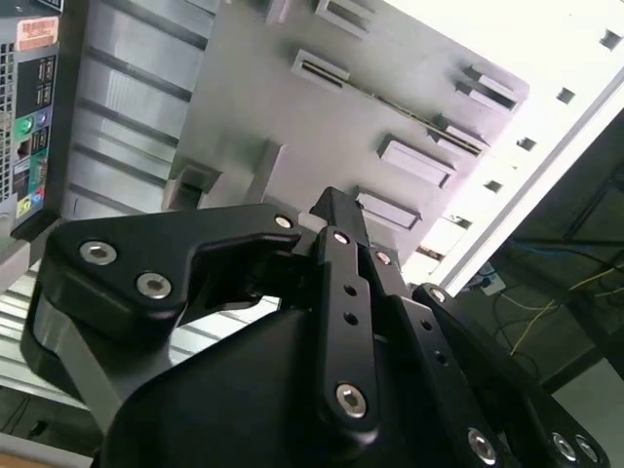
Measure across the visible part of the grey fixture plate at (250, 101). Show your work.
Real size ≈ 20.3 cm
Edges: (203, 67), (476, 159)
Size in pixels = √((476 - 203)² + (159 - 67)²) = 288 px
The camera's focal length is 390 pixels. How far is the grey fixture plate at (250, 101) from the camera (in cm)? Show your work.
Distance = focal length × real size / size in pixels = 390 × 20.3 / 288 = 27.5 cm
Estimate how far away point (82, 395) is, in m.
0.071
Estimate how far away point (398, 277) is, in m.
0.124
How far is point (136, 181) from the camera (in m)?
0.326
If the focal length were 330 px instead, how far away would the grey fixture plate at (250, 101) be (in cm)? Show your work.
Distance = focal length × real size / size in pixels = 330 × 20.3 / 288 = 23.3 cm
